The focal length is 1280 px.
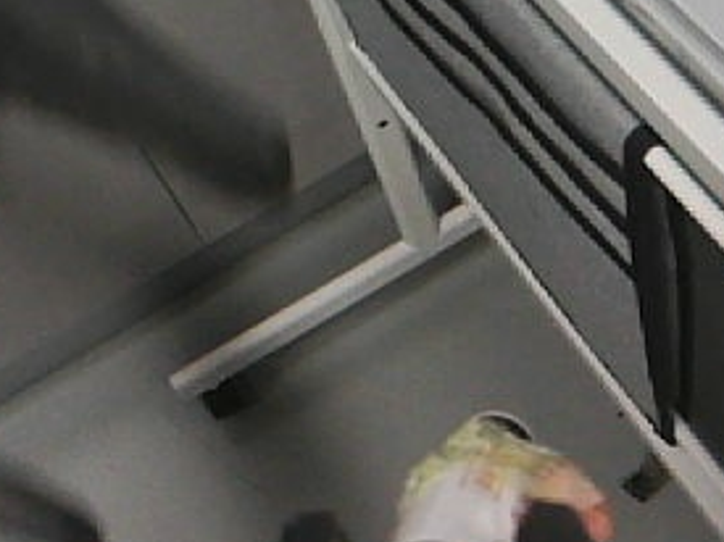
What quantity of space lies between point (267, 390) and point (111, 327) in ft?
0.614

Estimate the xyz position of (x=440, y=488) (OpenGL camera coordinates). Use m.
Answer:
(0.008, -0.023, -0.133)

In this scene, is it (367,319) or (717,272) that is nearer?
(717,272)

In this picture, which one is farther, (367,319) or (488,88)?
(367,319)

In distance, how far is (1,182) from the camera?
1.198 meters

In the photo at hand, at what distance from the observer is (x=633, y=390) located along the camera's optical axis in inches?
29.75

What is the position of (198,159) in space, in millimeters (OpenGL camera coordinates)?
(-21, 15, -171)

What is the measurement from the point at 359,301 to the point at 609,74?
0.931 metres

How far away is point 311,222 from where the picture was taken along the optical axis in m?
1.467

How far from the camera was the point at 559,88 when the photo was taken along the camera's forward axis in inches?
21.70

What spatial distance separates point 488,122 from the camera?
69.5 cm

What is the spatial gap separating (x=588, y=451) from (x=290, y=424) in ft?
1.030

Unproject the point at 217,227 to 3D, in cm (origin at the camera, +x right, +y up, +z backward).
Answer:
(-15.3, 4.6, -138.1)

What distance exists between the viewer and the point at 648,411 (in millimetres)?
740

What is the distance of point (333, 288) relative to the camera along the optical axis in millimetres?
1369

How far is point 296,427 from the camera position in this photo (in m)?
1.358

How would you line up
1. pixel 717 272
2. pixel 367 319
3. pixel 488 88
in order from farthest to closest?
pixel 367 319 → pixel 488 88 → pixel 717 272

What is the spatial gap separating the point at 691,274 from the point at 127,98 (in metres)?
0.444

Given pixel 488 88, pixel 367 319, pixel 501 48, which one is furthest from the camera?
pixel 367 319

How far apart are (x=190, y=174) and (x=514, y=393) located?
3.820 ft

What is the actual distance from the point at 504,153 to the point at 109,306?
0.788 metres

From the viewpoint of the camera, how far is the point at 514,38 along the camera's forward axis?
0.571 metres
